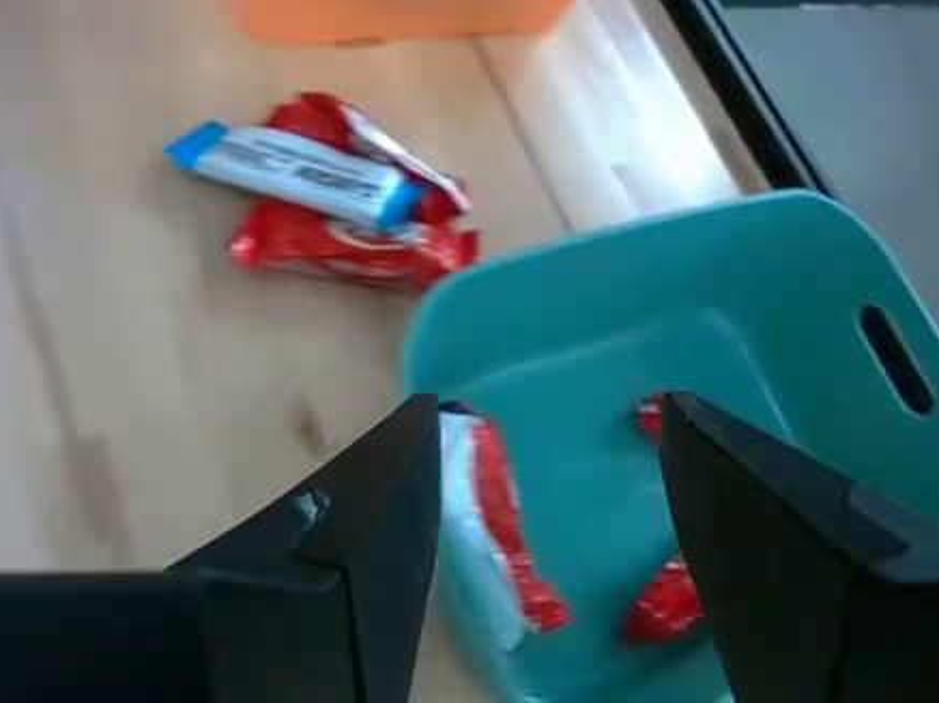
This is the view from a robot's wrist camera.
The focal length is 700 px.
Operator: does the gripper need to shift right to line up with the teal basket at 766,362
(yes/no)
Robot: yes
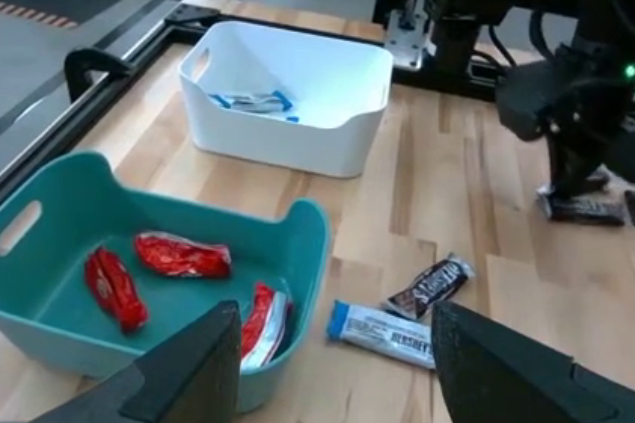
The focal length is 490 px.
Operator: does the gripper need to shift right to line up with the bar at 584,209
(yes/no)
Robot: yes
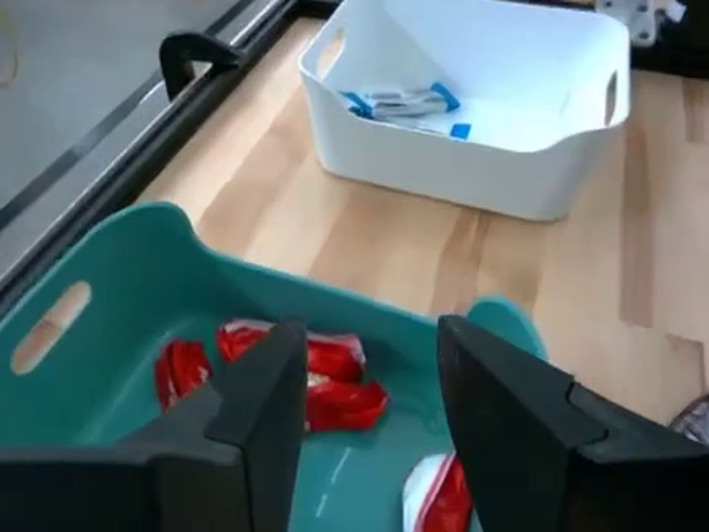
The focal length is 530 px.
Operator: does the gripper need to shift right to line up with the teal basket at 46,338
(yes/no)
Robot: no
